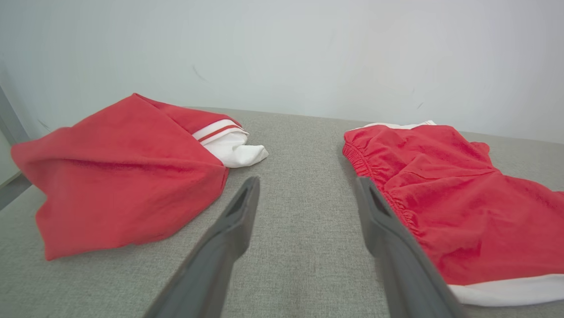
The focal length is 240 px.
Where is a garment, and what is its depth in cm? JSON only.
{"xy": [128, 170], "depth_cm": 19.4}
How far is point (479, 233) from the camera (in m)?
0.216
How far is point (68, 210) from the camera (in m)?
0.175
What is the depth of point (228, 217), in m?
0.083
